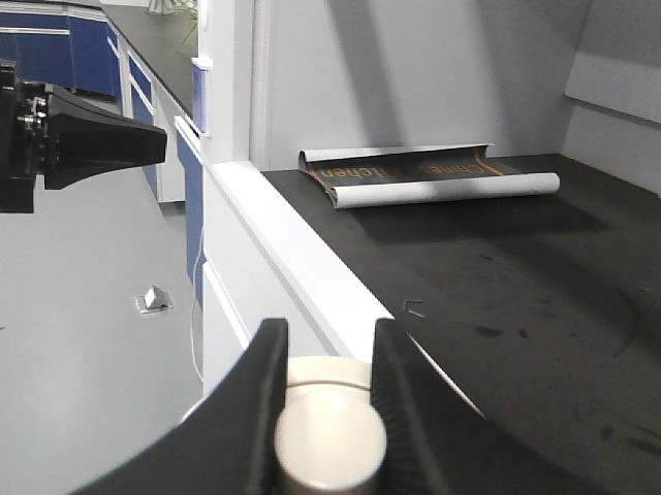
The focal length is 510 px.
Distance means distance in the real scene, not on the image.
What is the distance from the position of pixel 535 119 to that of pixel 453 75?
0.791ft

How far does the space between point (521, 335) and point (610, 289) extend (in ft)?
0.588

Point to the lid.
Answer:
(328, 374)

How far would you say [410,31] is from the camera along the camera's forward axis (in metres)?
0.871

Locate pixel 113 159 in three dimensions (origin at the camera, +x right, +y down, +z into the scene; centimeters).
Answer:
(-13.9, -4.5, 32.4)

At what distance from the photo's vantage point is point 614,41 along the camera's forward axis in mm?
971

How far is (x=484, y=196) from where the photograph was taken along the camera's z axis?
0.823 meters

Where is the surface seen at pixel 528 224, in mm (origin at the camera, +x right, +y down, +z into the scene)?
(292, -10, 770)

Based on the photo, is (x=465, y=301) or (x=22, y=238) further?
(x=22, y=238)

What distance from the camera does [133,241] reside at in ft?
7.297

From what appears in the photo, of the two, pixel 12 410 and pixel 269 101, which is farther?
pixel 12 410

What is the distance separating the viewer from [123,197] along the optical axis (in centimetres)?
260.7

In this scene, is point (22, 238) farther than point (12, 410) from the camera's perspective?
Yes

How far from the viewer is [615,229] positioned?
2.579 feet

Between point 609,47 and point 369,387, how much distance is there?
1.097m

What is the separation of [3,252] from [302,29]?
6.018ft

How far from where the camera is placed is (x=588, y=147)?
1.070m

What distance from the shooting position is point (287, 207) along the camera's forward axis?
691 mm
